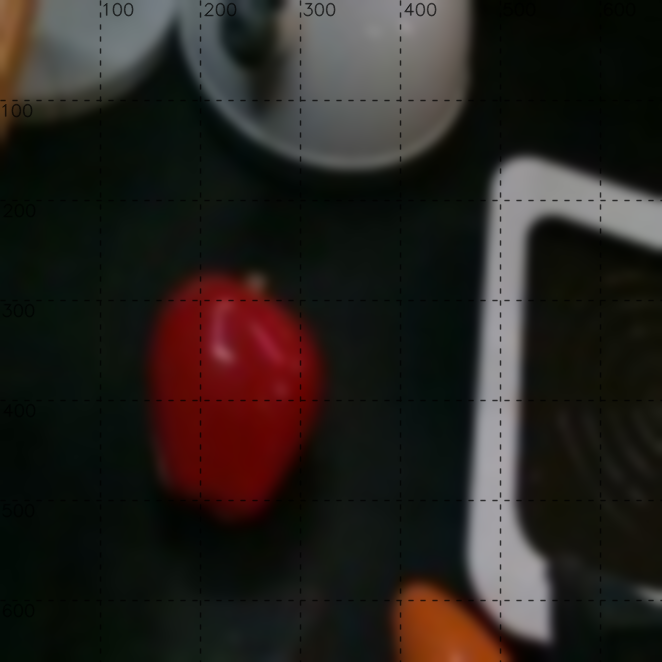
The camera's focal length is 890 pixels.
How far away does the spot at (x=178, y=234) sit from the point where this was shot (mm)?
336 mm or so.

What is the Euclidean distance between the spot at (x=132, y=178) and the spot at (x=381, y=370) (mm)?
It's about 109 mm.

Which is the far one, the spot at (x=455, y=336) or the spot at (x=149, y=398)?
My answer is the spot at (x=455, y=336).

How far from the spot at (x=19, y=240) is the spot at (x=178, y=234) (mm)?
roughly 54 mm

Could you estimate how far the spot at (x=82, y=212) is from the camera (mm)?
About 336 mm.

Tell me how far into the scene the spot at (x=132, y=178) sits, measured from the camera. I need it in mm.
Maybe 347 mm.

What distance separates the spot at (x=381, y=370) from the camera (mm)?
It's about 318 mm away.

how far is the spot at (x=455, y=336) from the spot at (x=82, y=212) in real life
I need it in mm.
139 mm or so.

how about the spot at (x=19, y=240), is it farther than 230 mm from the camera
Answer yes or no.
yes

